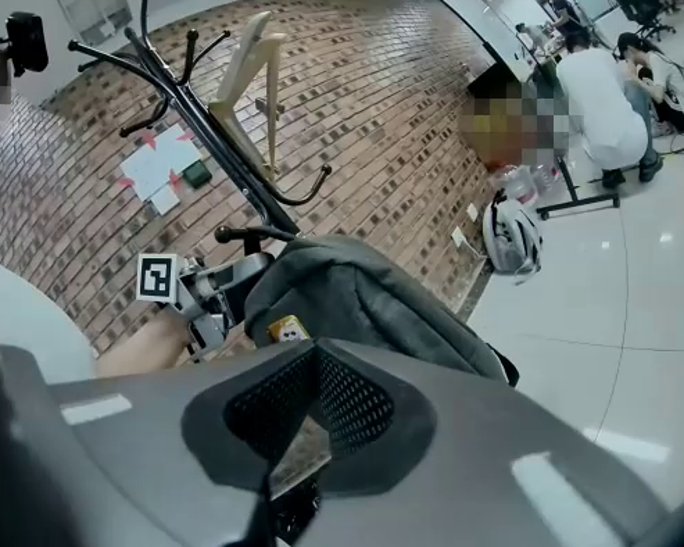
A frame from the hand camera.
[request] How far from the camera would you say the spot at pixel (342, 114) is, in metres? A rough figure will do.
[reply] 0.83 m
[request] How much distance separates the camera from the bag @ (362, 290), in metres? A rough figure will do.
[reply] 0.21 m
